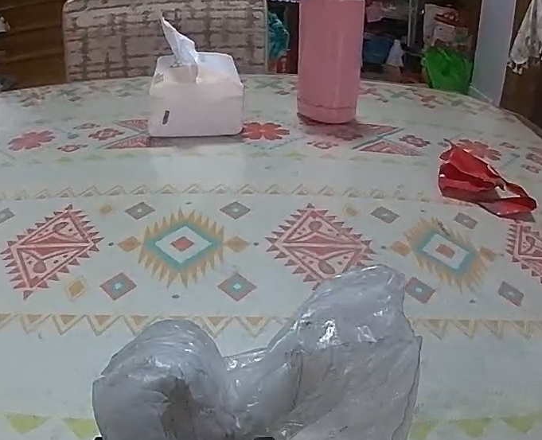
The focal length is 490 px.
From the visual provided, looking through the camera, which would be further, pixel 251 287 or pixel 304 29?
pixel 304 29

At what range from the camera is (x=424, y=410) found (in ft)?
0.717

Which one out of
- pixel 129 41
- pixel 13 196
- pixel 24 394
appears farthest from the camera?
pixel 129 41

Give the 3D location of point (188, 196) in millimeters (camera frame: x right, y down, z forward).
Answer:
(-64, -19, 380)

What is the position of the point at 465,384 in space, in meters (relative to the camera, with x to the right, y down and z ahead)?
(0.106, 0.081, 0.235)

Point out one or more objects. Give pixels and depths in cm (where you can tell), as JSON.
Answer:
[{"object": "crumpled clear plastic bag", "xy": [341, 353]}, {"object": "white tissue box", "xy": [195, 99], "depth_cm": 46.0}, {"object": "crumpled red wrapper", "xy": [480, 178], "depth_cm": 41.5}, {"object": "pink bottle", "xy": [330, 51], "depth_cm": 49.8}]

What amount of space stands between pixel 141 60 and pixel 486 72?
256.8 centimetres

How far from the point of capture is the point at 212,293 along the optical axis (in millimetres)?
281

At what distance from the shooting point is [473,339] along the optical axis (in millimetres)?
264

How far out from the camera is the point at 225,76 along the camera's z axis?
1.538 feet

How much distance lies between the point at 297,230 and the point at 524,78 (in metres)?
1.943

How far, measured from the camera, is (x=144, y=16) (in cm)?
91.0

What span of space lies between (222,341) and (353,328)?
13.8 centimetres

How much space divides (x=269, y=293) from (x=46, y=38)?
3296 millimetres

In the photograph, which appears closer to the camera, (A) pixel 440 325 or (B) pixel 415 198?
(A) pixel 440 325

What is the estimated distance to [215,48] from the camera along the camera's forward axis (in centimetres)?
94.8

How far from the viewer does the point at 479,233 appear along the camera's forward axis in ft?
1.201

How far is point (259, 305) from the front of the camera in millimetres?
275
